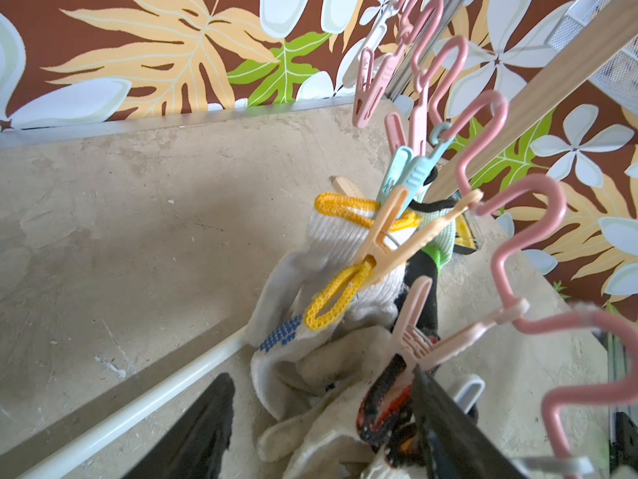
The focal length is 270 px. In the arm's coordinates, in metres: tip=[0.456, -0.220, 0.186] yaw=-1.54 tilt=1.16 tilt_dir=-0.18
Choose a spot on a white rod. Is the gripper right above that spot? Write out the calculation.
White rod: at (72, 454)
Where the gripper would land: (238, 422)
Error right in the picture: about -0.101 m
Error up in the picture: about -0.019 m
Picture right, in the arm's axes = (cos(yaw), sin(yaw)) = (cos(-1.54), sin(-1.54)) = (0.031, -1.000)
Picture up, in the arm's axes = (-sin(yaw), cos(yaw)) = (1.000, 0.031)
Move = error right * picture right + error up * picture up = -0.101 * (0.031, -1.000) + (-0.019) * (1.000, 0.031) = (-0.022, 0.100) m
Goal = tip + move = (0.456, -0.220) + (-0.022, 0.100) = (0.434, -0.120) m
Distance to move = sqrt((-0.022)^2 + 0.100^2) = 0.102 m
Lined up (within 0.02 m)? 0.102 >= 0.02, so no
